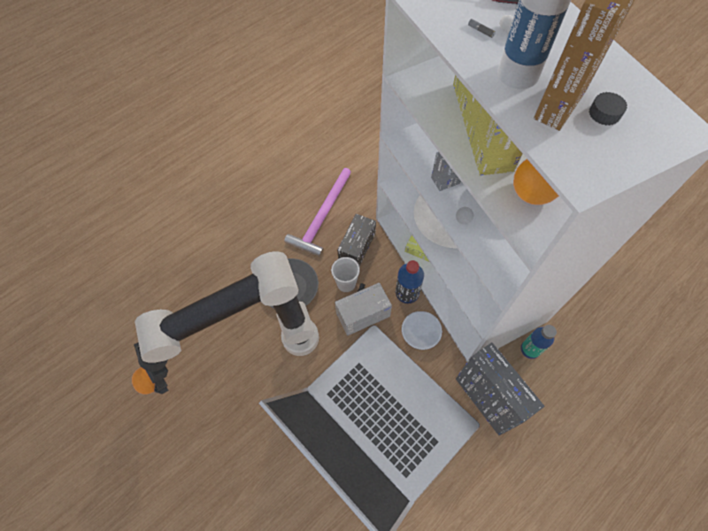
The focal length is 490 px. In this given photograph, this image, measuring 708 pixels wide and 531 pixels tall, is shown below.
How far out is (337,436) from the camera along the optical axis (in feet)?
3.542

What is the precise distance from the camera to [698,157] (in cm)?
64.9

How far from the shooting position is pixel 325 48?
5.704 ft

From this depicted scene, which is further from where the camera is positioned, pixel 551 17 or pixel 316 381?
pixel 316 381

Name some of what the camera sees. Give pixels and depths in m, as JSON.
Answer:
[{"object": "hammer", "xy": [319, 219], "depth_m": 1.385}, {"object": "laptop", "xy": [374, 428], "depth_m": 1.138}, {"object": "battery", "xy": [481, 27], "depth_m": 0.735}, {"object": "ball", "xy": [465, 215], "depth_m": 0.961}]

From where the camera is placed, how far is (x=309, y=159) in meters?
1.514

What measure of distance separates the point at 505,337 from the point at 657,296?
47.8 cm

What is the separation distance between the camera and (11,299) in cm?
131.6

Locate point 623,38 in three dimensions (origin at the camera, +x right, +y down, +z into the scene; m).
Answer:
(0.964, -0.812, 1.737)

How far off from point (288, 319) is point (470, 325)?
48.8cm

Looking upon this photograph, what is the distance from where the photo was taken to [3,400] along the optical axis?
119.4 centimetres

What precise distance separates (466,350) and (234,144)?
0.951 meters

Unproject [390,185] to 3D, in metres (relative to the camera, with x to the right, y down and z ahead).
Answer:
(0.094, -0.206, 1.246)

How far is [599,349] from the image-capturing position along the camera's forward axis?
4.031 ft

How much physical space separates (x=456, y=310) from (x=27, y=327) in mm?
1128

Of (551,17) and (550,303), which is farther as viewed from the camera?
(550,303)

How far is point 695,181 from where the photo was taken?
57.23 inches

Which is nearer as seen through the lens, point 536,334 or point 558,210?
point 558,210
